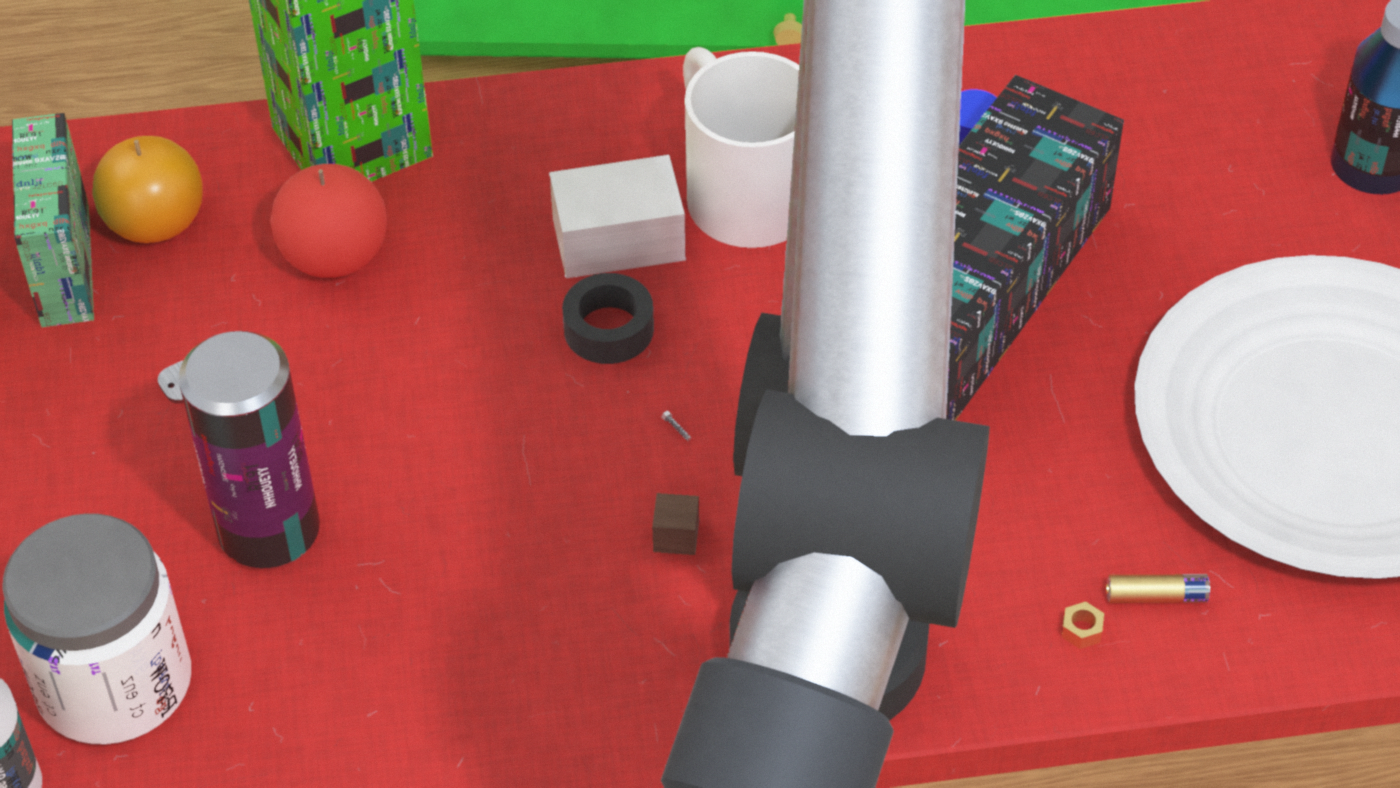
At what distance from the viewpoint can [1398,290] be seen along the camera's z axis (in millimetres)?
1485

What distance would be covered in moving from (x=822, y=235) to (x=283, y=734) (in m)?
0.49

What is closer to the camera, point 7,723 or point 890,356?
point 890,356

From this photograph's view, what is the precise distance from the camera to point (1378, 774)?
7.046 ft

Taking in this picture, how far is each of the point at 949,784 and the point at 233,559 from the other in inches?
35.38

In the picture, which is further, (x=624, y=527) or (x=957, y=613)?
(x=624, y=527)

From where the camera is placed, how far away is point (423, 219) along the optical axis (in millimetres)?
1549

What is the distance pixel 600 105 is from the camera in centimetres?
160.6

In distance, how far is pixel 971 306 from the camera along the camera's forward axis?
4.616ft

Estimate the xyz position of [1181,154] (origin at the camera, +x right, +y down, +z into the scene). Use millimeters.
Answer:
(279, -139, 1576)

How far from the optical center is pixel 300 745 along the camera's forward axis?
4.358 ft

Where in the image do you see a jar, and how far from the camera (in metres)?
(96, 628), 1.259 metres

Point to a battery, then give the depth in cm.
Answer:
[1157, 588], 136.6 cm

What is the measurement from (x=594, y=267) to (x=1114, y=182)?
0.30 m

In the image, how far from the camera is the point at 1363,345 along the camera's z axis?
1477 mm

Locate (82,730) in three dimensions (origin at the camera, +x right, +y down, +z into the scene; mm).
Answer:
(-299, 163, 1315)

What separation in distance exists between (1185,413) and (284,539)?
18.75 inches

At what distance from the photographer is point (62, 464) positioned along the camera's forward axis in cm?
144.0

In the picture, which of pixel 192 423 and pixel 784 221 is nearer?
pixel 192 423
